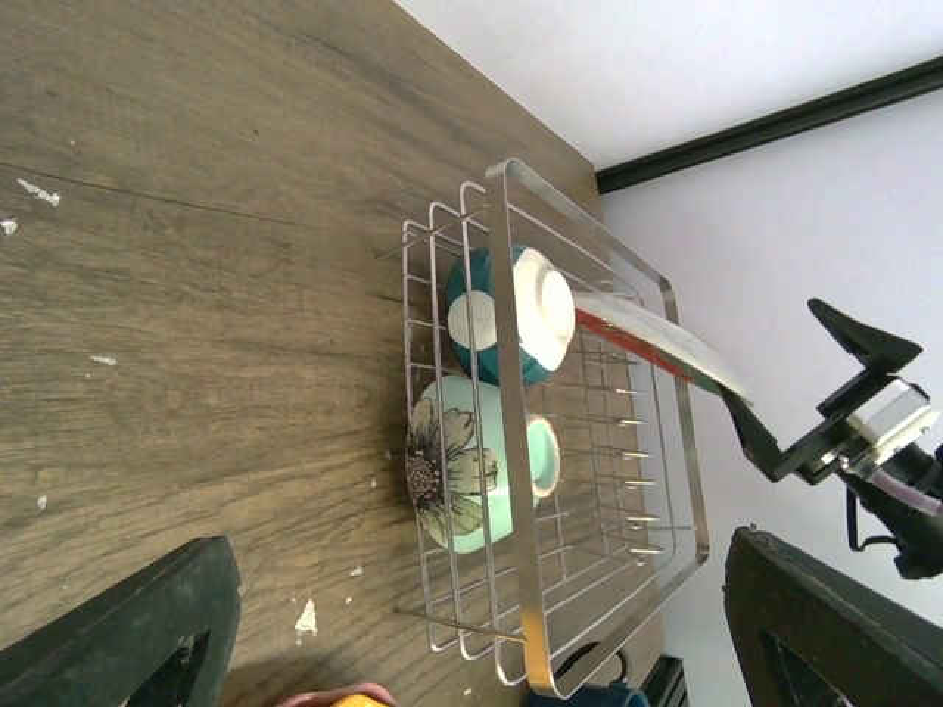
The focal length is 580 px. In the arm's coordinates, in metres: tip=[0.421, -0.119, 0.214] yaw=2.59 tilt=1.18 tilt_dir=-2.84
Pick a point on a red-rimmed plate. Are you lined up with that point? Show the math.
Red-rimmed plate: at (656, 351)
Where the gripper would land, going straight down: left of the image
Gap right in the image ≈ 0.379 m
Gap up in the image ≈ 0.166 m
Image right, in the arm's axes = (cos(yaw), sin(yaw)) = (cos(2.59), sin(2.59)) = (-0.852, 0.524)
Image up, in the arm's axes = (-sin(yaw), cos(yaw)) = (-0.524, -0.852)
Move = gap right · image right + gap up · image up = 0.379 · (-0.852, 0.524) + 0.166 · (-0.524, -0.852) = (-0.410, 0.057) m
New position = tip + move = (0.421, -0.119) + (-0.410, 0.057) = (0.011, -0.062) m
Length of the move = √((-0.410)² + 0.057²) = 0.414 m
Lined up (within 0.02 m)? 0.414 ≥ 0.02, so no
